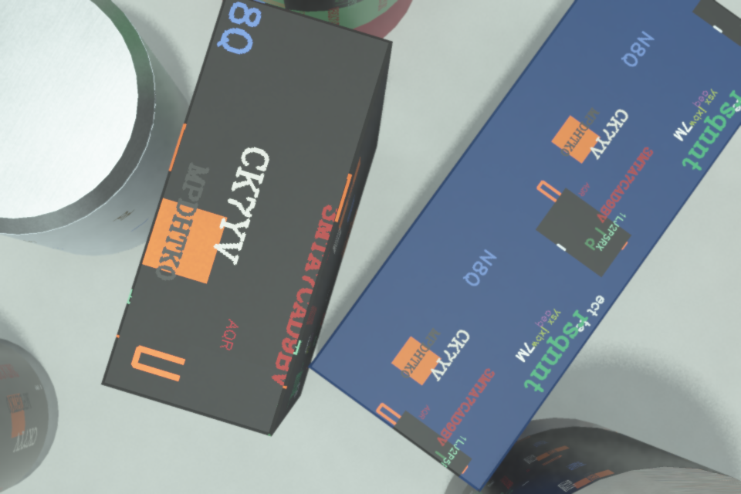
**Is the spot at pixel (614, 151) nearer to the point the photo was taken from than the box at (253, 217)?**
nope

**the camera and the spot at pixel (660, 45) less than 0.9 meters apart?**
yep

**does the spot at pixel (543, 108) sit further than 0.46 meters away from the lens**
nope

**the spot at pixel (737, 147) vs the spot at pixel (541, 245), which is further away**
the spot at pixel (737, 147)

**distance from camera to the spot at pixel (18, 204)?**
0.333 meters

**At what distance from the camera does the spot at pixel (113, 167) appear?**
0.334 meters

